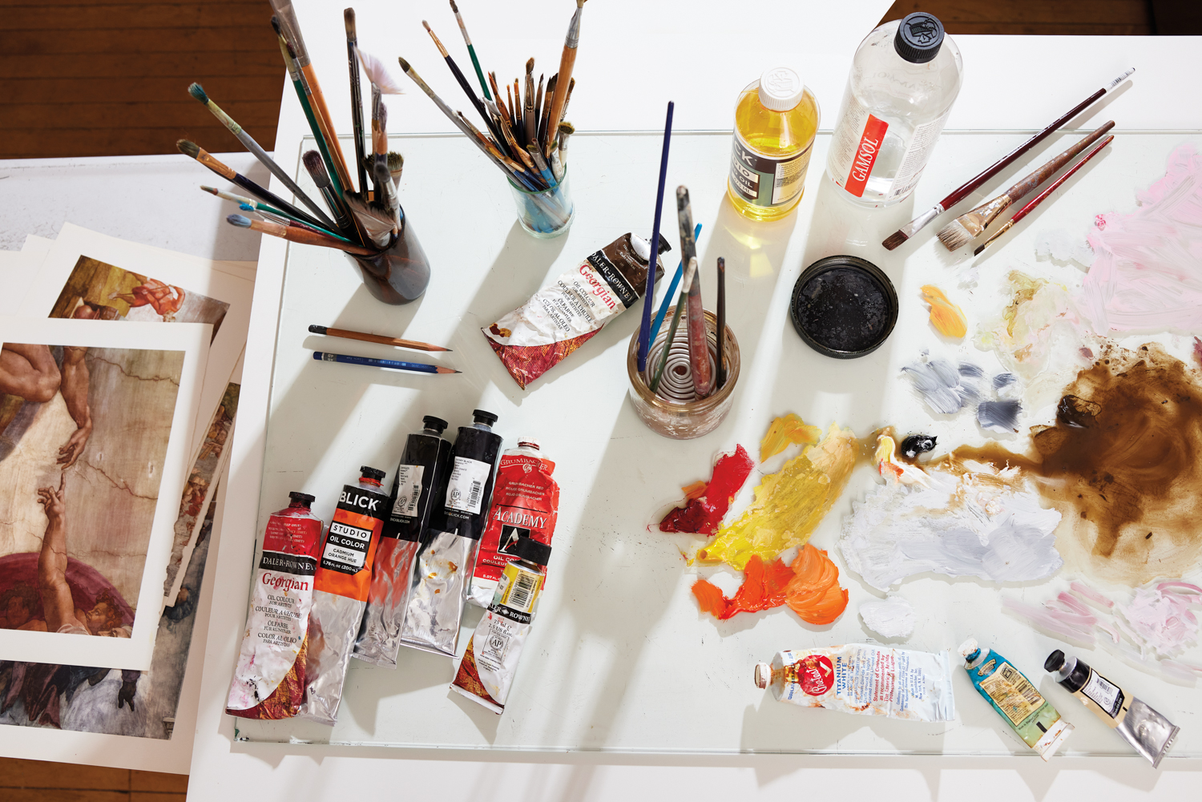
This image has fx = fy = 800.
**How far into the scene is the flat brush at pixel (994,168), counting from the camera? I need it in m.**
The range from the camera to the flat brush at pixel (994,168) is 0.586 m.

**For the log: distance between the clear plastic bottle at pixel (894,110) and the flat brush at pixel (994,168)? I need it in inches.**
Between the clear plastic bottle at pixel (894,110) and the flat brush at pixel (994,168), the distance is 4.6 in.

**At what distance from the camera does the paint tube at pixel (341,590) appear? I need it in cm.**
The camera is separated from the paint tube at pixel (341,590) by 53.3 cm.

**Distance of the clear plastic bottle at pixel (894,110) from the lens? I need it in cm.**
Relative to the camera, the clear plastic bottle at pixel (894,110) sits at a depth of 52.2 cm.

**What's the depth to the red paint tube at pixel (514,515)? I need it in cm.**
The red paint tube at pixel (514,515) appears at a camera distance of 54.1 cm.

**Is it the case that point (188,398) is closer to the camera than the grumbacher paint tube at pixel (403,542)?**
No.

